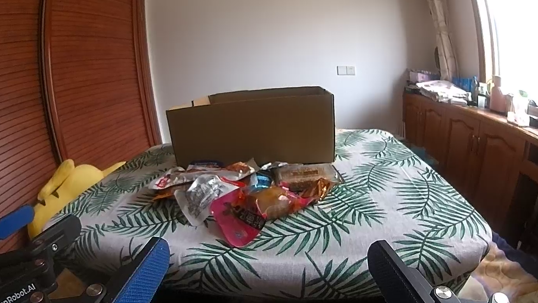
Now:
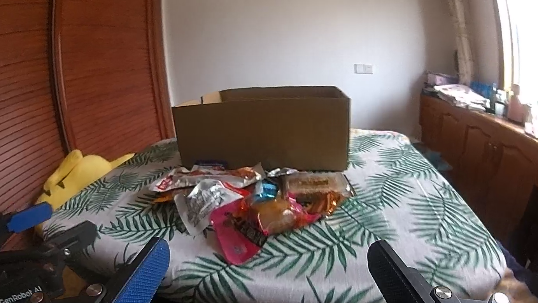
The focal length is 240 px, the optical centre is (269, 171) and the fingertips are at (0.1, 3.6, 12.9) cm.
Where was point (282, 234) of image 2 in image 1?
[278, 218]
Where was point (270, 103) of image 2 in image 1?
[259, 102]
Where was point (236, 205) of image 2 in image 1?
[234, 195]
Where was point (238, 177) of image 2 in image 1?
[233, 172]
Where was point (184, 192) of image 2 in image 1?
[183, 188]
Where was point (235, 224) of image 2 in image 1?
[234, 212]
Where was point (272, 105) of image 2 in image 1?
[260, 104]
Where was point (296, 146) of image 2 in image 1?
[285, 141]
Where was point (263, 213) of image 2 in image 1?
[260, 199]
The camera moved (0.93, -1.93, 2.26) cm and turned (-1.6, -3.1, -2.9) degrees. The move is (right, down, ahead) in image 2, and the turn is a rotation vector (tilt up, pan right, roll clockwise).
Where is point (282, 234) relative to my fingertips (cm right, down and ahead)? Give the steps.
Same point in image 1: (278, 218)
Lens distortion: small
Without the rotation = (278, 218) rotated by (1.6, 3.1, 2.9) degrees = (289, 212)
Shift in y = 212 - 234 = -22 px
Pixels from centre = 212 - 171 = 41 px
Depth = (focal length * move down - pixels from centre * move ahead) / shift = (240 * (-1.93) - 41 * 2.26) / (-22) = (-463.2 - 92.66) / (-22) = -555.86 / (-22) = 25.3 cm
Right of the camera ≈ 1.4 cm
Down from the camera ≈ 6.8 cm
From the fingertips = (right, down, depth) - fingertips = (1.4, 6.8, 25.3) - (0.1, 3.6, 12.9) = (1.3, 3.2, 12.4) cm
If I closed now, would that point be between the fingertips? no
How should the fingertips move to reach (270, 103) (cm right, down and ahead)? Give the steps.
Same point in image 1: (259, 102)
Lens distortion: small
Without the rotation = (259, 102) rotated by (1.6, 3.1, 2.9) degrees = (276, 95)
Shift in y = 95 - 103 = -8 px, too small to triangulate
Depth ≈ 35.6 cm
Right of the camera ≈ 0.2 cm
Down from the camera ≈ -10.5 cm
From the fingertips = (right, down, depth) - fingertips = (0.2, -10.5, 35.6) - (0.1, 3.6, 12.9) = (0.1, -14.1, 22.7) cm
If I closed now, would that point be between the fingertips? no
